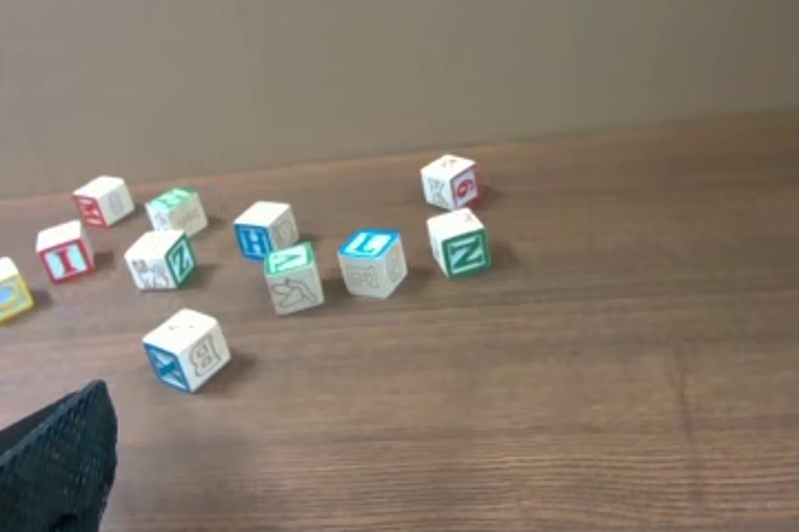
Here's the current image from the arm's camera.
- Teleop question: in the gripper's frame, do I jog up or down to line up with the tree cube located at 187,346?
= down
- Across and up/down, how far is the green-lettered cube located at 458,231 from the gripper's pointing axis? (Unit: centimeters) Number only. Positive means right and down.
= -0.6, 15.5
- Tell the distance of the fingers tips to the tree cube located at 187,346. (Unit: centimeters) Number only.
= 33.0
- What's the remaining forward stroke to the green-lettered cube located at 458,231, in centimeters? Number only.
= 32.1
